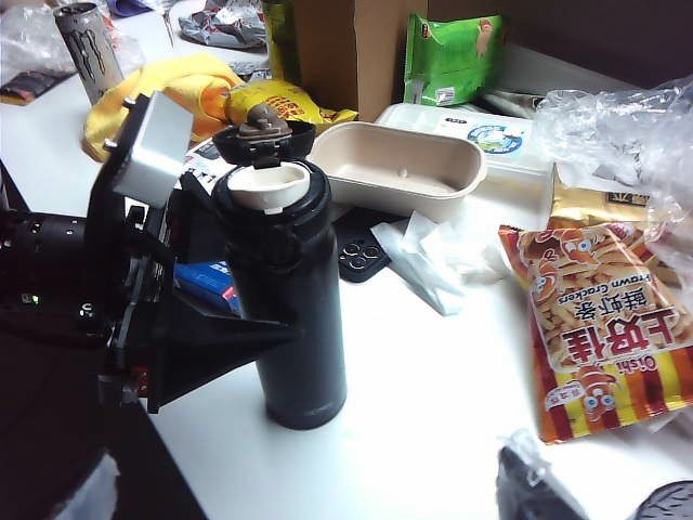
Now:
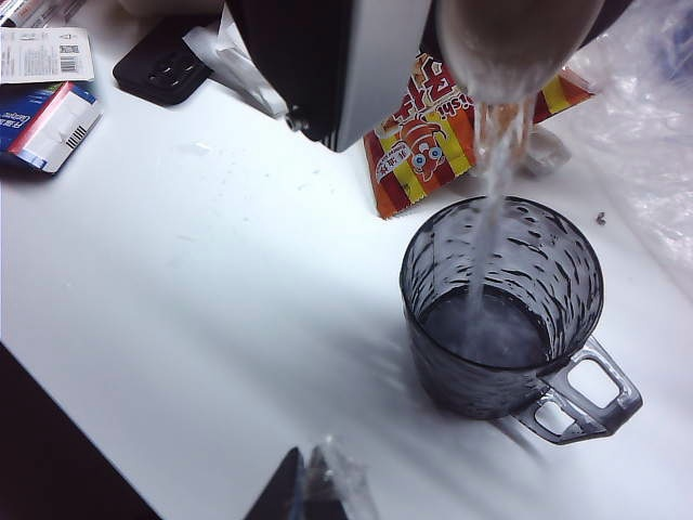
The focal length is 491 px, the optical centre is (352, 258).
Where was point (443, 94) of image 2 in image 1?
[622, 353]
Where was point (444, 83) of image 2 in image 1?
[624, 344]
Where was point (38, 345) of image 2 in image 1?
[216, 484]
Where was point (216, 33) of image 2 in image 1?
[401, 232]
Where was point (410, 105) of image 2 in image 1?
[590, 352]
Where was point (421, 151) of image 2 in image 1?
[595, 395]
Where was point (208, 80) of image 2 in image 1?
[387, 268]
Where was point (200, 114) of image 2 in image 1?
[378, 297]
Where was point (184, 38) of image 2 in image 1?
[372, 229]
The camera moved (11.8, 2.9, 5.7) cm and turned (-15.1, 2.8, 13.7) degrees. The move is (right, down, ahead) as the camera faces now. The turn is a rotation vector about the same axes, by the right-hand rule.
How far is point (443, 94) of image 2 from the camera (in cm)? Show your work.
In image 1: (622, 353)
Lens distortion: small
Corrected for the turn = (622, 353) rotated by (15.1, -2.8, -13.7) degrees = (591, 161)
Shift in x = 591 - 443 = 148 px
Pixels from centre = 591 - 352 = 239 px
Depth = (focal length * move right - pixels from centre * move ahead) / shift = (491 * 11.8 - 239 * 5.7) / 148 = (5793.8 - 1362.3) / 148 = 4431.5 / 148 = 29.9 cm
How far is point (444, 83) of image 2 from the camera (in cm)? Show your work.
In image 1: (624, 344)
Lens distortion: small
Corrected for the turn = (624, 344) rotated by (15.1, -2.8, -13.7) degrees = (592, 152)
Shift in x = 592 - 444 = 148 px
Pixels from centre = 592 - 352 = 240 px
Depth = (focal length * move right - pixels from centre * move ahead) / shift = (491 * 11.8 - 240 * 5.7) / 148 = (5793.8 - 1368) / 148 = 4425.8 / 148 = 29.9 cm
